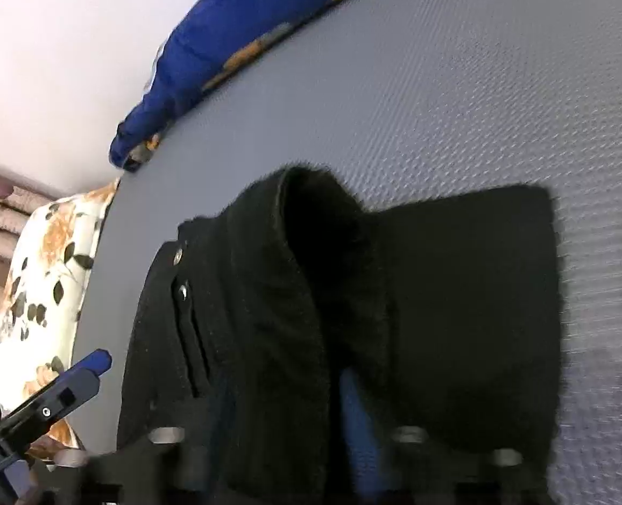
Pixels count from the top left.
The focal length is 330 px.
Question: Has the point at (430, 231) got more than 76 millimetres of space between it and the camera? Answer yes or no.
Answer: Yes

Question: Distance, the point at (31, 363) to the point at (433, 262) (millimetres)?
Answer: 817 millimetres

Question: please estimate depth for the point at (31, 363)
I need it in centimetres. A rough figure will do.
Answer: 52 centimetres

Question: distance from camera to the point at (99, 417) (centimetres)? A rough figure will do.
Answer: 34 centimetres

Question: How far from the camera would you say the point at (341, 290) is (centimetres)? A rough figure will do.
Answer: 14 centimetres

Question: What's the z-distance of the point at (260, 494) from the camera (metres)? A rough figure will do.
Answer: 0.10 metres

